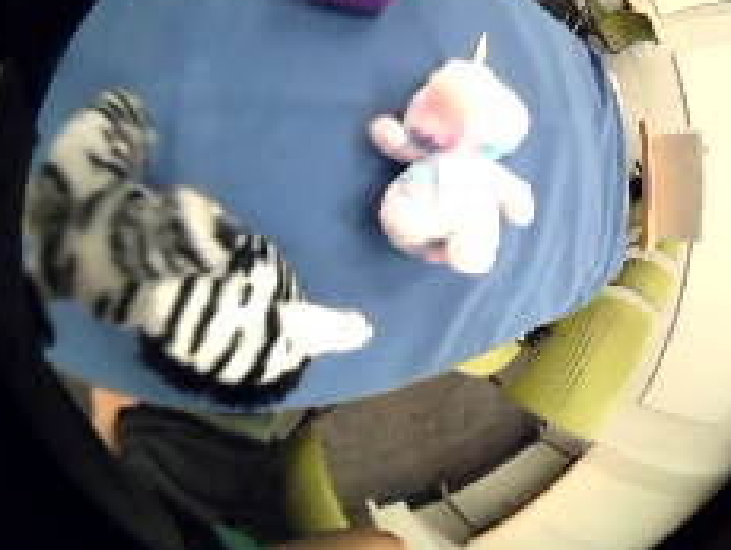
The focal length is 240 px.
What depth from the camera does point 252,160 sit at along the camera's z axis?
0.127 metres

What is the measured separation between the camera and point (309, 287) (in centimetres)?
16.3

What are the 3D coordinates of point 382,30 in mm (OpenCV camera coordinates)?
(7, -181, 119)

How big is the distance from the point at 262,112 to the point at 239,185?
4.7cm

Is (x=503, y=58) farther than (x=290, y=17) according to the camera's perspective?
Yes

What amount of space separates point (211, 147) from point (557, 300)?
15.87 inches

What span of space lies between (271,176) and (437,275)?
144 mm

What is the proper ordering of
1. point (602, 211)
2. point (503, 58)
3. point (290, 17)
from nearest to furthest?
point (290, 17)
point (503, 58)
point (602, 211)

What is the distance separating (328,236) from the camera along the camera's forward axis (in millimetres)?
157

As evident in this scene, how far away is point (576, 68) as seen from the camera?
0.604 ft

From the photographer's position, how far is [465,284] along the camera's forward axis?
0.206 meters

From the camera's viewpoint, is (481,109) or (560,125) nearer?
(481,109)

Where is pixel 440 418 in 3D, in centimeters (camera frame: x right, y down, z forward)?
(48.5, 103.1, 154.6)

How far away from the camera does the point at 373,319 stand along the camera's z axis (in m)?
0.187

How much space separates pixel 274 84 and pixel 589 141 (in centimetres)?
41.2

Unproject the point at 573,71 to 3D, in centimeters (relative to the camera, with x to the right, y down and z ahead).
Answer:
(30.8, -28.7, 18.3)

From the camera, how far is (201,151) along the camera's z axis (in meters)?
0.115

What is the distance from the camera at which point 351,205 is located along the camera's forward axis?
0.155 meters

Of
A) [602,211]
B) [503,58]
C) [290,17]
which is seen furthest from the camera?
[602,211]

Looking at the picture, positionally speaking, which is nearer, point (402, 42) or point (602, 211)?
point (402, 42)

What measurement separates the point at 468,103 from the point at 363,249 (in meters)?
0.116

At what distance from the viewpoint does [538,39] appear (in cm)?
15.4

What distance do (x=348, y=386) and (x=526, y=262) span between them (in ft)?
0.708
